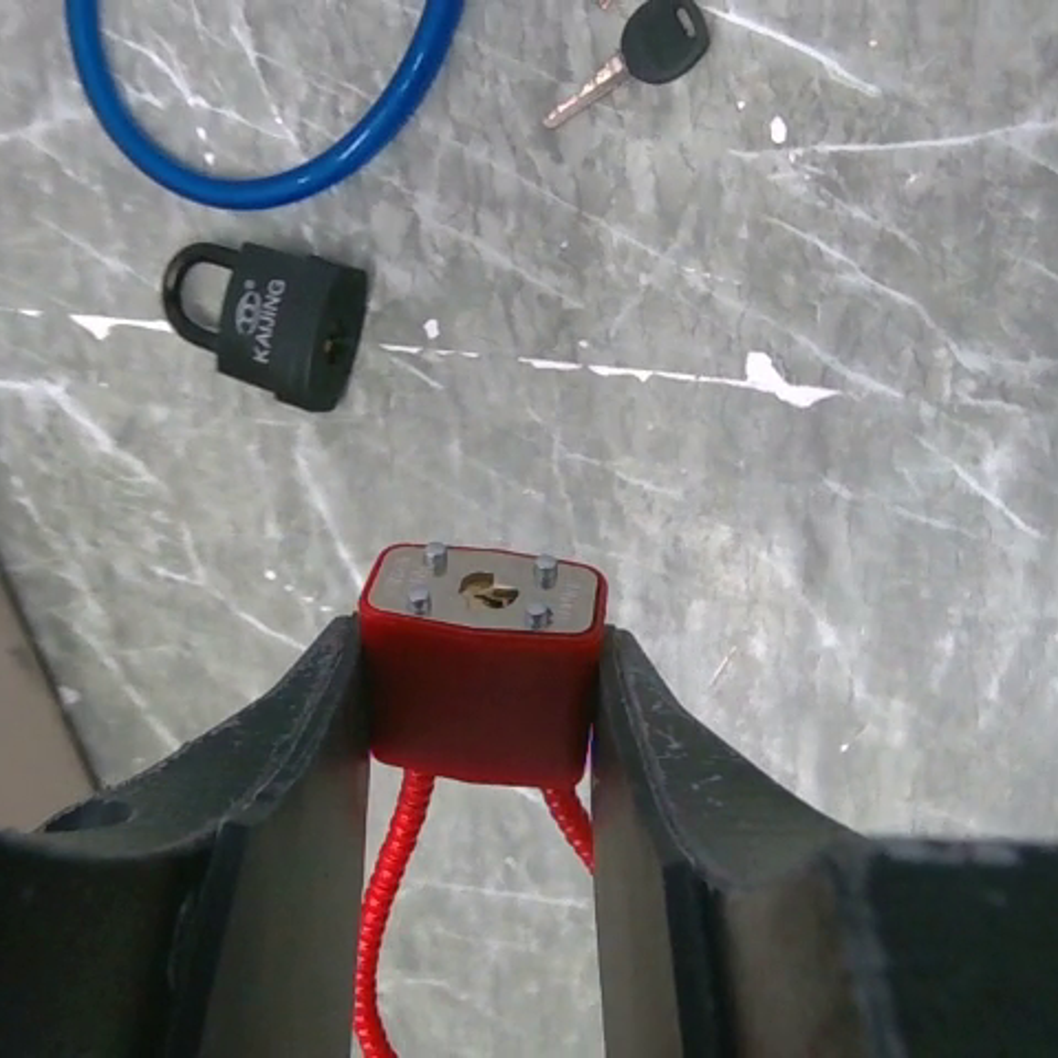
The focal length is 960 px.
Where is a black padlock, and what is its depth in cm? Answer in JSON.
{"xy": [281, 342], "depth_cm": 35.9}
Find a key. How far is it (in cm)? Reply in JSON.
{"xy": [684, 42], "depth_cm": 31.9}
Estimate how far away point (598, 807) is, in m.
0.133
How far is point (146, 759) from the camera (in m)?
0.447
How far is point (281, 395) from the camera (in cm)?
36.7
